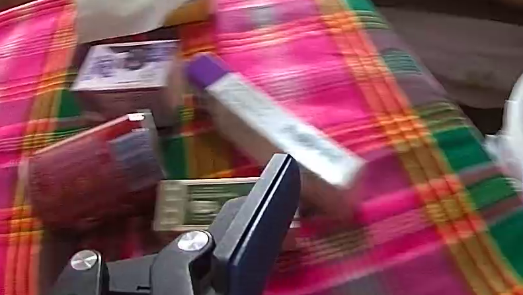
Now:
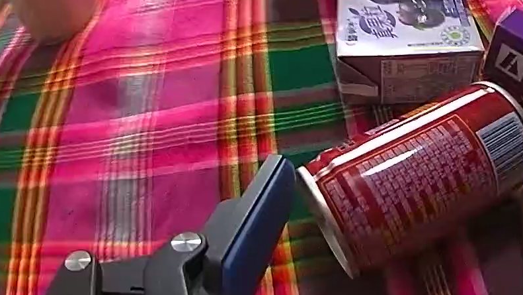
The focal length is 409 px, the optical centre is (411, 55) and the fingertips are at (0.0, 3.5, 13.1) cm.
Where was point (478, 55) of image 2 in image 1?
[159, 90]
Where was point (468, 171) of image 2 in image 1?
[103, 169]
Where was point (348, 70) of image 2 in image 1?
[83, 101]
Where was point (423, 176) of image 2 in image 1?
[74, 169]
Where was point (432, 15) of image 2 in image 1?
[142, 60]
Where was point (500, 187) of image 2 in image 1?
[132, 186]
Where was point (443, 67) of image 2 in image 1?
[139, 100]
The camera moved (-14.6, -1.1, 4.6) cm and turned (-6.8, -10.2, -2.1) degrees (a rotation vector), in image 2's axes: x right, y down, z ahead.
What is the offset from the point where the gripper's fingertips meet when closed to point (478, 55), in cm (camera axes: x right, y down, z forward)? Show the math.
In image 1: (159, 90)
Lens distortion: too large to triangulate
Estimated depth: about 19.5 cm
Right of the camera = (x - centre x) * depth / focal length = (478 - 411) * 19.5 / 409 = 3.2 cm
Down from the camera = (y - centre y) * depth / focal length = (55 - 55) * 19.5 / 409 = 0.0 cm
From the fingertips = (right, down, depth) - fingertips = (3.2, 0.0, 19.5) - (0.0, 3.5, 13.1) = (3.2, -3.5, 6.4) cm
If I closed now, would that point be between the fingertips? no
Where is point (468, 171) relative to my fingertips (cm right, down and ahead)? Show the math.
In image 1: (103, 169)
Lens distortion: too large to triangulate
Estimated depth: about 14.0 cm
Right of the camera = (x - centre x) * depth / focal length = (468 - 411) * 14.0 / 409 = 2.0 cm
Down from the camera = (y - centre y) * depth / focal length = (171 - 55) * 14.0 / 409 = 4.0 cm
From the fingertips = (right, down, depth) - fingertips = (2.0, 4.0, 14.0) - (0.0, 3.5, 13.1) = (2.0, 0.5, 0.9) cm
If I closed now, would that point be between the fingertips? maybe
